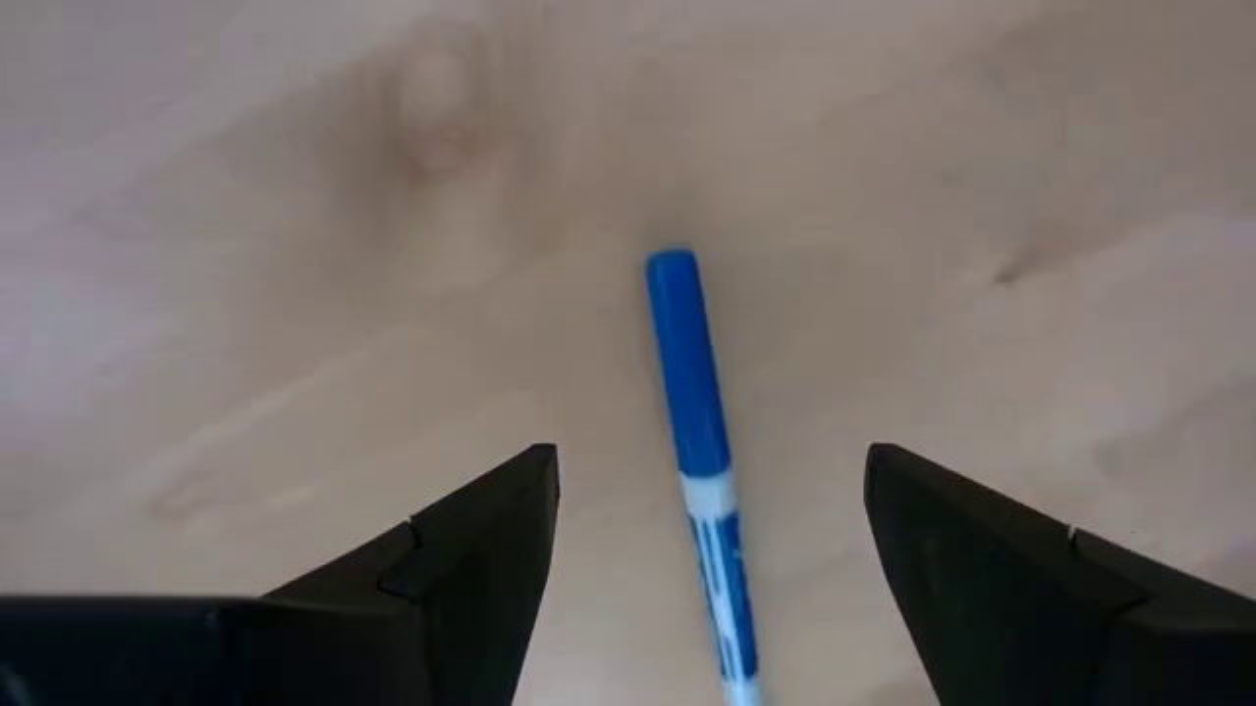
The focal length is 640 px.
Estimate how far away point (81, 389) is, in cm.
12.6
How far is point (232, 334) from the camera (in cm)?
12.5
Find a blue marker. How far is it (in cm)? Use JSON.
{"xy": [674, 283], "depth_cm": 12.2}
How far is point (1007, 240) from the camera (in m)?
0.130
